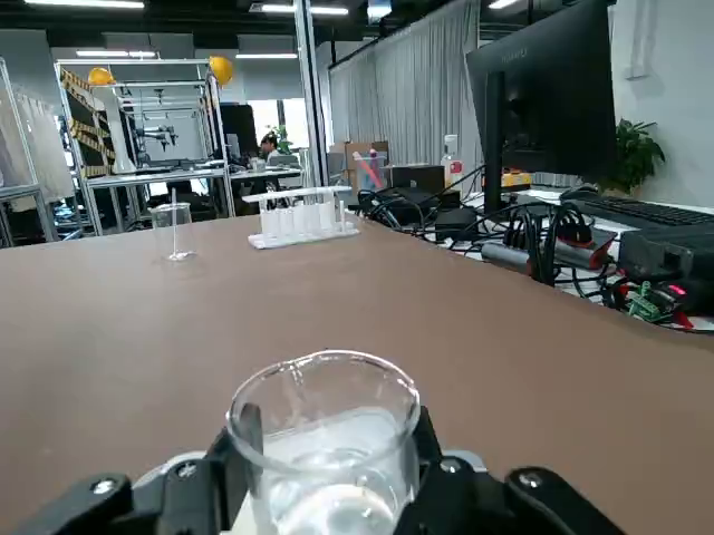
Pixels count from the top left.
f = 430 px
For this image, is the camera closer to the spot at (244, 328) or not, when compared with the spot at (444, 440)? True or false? False.
